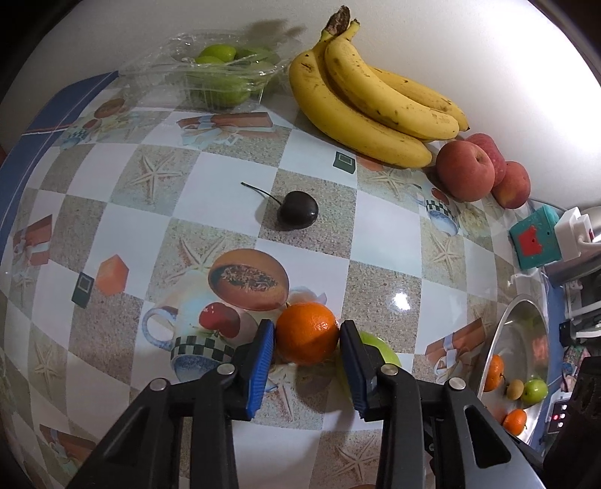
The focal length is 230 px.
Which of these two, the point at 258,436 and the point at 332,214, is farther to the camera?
the point at 332,214

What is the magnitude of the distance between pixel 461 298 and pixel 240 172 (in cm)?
22.1

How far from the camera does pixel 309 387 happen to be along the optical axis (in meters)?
0.132

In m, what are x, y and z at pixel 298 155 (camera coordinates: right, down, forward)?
(-0.005, -0.091, 0.178)

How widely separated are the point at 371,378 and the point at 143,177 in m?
0.199

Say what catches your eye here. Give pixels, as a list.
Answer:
- metal bowl [507, 324]

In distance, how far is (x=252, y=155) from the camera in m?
0.168

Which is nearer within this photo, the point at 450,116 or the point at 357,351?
the point at 357,351

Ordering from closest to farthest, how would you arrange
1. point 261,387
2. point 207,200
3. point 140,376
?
point 261,387, point 140,376, point 207,200

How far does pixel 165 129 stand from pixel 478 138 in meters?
0.369

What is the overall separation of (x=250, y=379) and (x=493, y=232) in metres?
0.318

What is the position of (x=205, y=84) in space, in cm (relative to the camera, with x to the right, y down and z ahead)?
(-9.1, -16.6, 15.0)

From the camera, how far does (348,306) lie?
15.2 centimetres

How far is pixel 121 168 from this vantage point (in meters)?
0.137

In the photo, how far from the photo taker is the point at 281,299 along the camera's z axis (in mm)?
144

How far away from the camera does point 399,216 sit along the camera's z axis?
0.598 ft

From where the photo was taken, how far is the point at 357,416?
0.132m

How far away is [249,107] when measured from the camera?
0.625ft
